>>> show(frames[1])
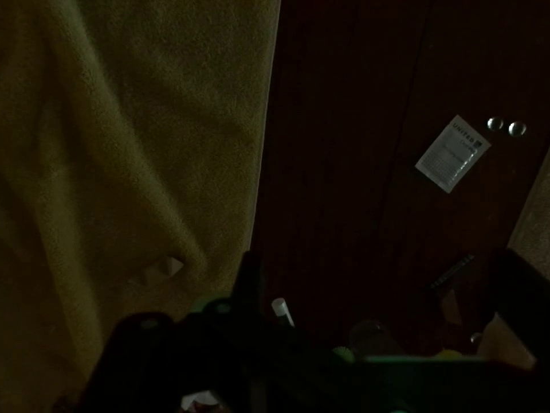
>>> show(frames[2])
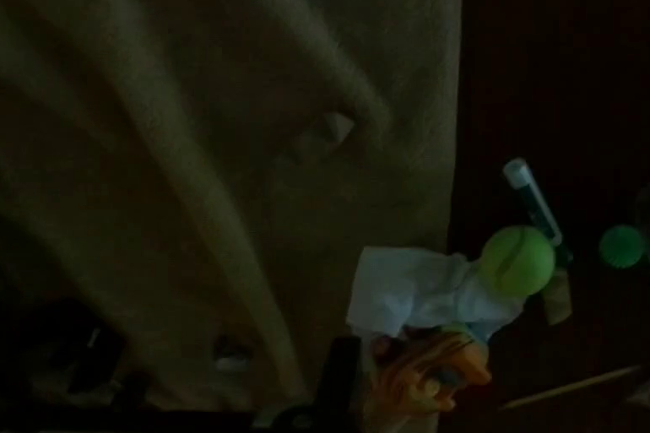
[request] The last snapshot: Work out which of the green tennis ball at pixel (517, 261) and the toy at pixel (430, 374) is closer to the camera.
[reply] For the green tennis ball at pixel (517, 261) versus the toy at pixel (430, 374), closer to the camera is the green tennis ball.
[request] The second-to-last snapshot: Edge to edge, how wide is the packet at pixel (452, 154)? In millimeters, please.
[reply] To grasp the packet at pixel (452, 154), the gripper must open about 77 mm.
